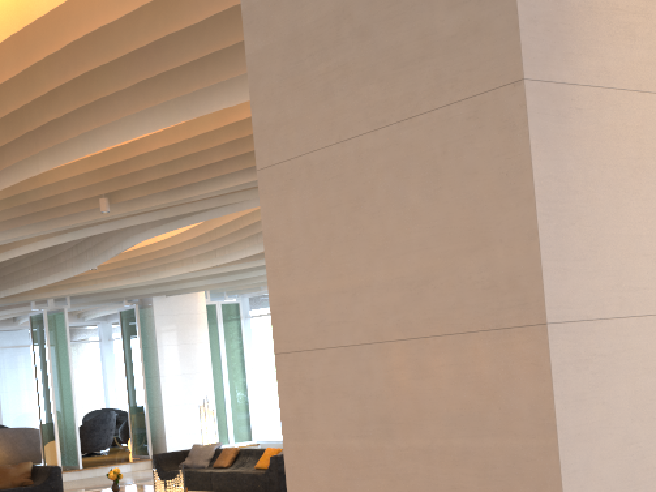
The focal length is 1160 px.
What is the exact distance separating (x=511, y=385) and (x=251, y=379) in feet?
75.2

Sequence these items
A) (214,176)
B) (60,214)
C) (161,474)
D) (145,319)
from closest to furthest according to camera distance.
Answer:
1. (214,176)
2. (60,214)
3. (161,474)
4. (145,319)

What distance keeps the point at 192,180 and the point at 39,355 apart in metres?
13.5

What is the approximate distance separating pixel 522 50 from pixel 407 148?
0.49m

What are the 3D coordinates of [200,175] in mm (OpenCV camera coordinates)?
(-1159, -630, 10661)

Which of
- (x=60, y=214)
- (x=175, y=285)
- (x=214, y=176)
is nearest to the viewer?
(x=214, y=176)

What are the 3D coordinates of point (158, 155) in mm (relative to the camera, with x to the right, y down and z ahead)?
(-1520, -797, 10565)

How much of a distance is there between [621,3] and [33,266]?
16.0 meters

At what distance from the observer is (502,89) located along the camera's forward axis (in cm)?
305

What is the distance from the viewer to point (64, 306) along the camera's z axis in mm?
23164

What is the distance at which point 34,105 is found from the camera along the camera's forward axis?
27.3 feet

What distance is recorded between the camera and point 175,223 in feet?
43.7

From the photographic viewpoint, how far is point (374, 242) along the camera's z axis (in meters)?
3.48

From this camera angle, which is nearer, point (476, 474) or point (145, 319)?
point (476, 474)

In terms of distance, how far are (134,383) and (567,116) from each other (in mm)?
21843

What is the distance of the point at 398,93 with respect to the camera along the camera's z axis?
3.38 metres

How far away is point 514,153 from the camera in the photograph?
3017 millimetres

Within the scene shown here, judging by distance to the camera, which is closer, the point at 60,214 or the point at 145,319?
the point at 60,214

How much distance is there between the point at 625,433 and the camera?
10.0ft

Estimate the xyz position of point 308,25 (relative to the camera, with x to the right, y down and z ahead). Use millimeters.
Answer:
(-60, -687, 3728)

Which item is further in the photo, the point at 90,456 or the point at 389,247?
the point at 90,456

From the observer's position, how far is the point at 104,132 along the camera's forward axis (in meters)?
8.41

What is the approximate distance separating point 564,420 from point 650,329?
44 cm
